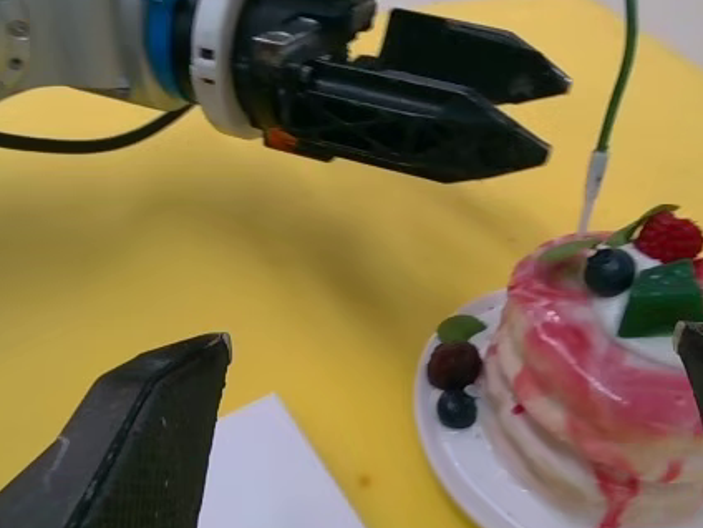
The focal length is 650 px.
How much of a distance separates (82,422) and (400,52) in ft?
0.74

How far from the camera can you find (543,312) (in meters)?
0.19

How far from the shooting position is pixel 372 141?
8.20 inches

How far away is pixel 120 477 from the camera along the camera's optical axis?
0.217 feet

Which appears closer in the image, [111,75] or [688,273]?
[688,273]

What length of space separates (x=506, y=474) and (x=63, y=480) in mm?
177

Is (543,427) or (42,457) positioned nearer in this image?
(42,457)

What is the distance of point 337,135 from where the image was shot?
216 millimetres

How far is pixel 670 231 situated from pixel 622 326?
3.7 centimetres

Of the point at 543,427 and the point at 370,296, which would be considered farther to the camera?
the point at 370,296

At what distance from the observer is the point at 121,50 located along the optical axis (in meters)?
0.25

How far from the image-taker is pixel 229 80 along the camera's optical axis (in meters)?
0.23

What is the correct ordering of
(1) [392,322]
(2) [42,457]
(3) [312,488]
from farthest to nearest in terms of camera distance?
1. (1) [392,322]
2. (3) [312,488]
3. (2) [42,457]

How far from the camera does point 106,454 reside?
6.7 cm

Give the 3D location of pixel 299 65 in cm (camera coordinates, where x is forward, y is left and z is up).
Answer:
(21.2, 1.6, 6.4)

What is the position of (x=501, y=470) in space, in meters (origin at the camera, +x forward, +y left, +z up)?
(0.215, -0.051, -0.070)

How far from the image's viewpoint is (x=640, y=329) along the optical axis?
6.93 inches

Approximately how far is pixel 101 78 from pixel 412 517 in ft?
0.65

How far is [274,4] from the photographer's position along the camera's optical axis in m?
0.22

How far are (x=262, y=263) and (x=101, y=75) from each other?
0.10 meters

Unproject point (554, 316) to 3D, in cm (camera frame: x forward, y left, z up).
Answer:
(19.1, -6.1, -1.5)

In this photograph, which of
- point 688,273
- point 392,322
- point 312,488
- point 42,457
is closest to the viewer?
point 42,457

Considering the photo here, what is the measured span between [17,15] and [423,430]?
0.20 m
